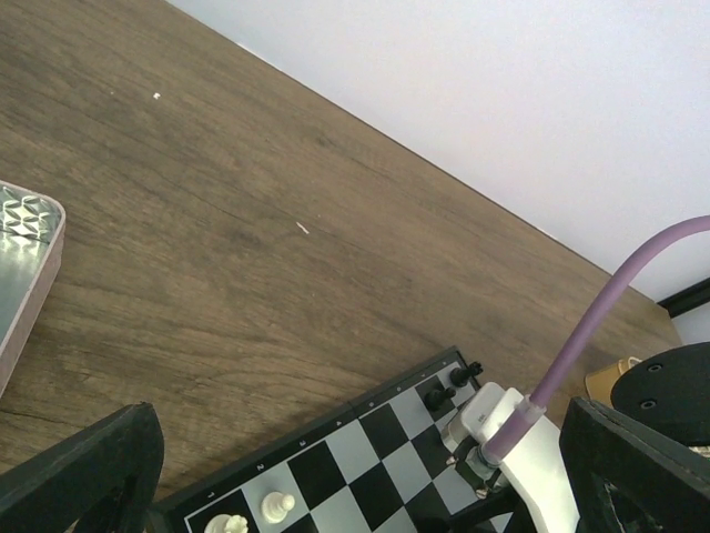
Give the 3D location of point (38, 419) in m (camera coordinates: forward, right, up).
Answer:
(0.225, -0.168, -0.078)

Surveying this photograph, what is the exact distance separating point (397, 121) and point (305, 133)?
176 mm

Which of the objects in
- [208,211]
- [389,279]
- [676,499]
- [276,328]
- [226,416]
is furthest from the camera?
[389,279]

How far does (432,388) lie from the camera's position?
1.196 ft

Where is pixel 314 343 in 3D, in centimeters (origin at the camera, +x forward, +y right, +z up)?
(34.6, -3.6, -5.8)

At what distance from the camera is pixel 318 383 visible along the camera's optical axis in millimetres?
328

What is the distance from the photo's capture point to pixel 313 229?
0.417 meters

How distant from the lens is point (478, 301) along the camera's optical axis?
1.635 ft

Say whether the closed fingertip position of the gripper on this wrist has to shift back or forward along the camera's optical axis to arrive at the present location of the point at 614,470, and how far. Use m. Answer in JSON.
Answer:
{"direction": "back", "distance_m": 0.018}

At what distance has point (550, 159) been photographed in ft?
2.110

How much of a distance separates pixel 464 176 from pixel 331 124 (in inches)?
9.69

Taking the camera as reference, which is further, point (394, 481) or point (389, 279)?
point (389, 279)

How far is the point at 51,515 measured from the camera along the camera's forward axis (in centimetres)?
6.4

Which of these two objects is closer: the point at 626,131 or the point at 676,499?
the point at 676,499

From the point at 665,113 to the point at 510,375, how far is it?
0.425 m

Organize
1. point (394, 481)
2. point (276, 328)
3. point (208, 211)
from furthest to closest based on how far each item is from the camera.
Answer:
point (208, 211)
point (276, 328)
point (394, 481)

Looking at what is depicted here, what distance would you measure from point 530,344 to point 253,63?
1.537 feet

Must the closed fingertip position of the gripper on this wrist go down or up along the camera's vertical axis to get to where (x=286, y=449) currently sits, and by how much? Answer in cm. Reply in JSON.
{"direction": "down", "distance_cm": 7.7}

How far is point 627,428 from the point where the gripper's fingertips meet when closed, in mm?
51

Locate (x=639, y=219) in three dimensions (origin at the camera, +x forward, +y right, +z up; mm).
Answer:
(714, 465, 84)

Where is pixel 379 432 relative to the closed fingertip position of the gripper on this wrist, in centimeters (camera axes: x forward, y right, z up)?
(21.8, 1.4, -8.2)

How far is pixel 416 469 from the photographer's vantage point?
313mm

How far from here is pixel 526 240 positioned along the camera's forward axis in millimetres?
655

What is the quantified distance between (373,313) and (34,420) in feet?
0.836

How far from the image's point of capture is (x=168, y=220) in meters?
0.334

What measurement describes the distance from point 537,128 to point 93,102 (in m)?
0.537

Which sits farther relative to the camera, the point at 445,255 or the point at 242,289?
the point at 445,255
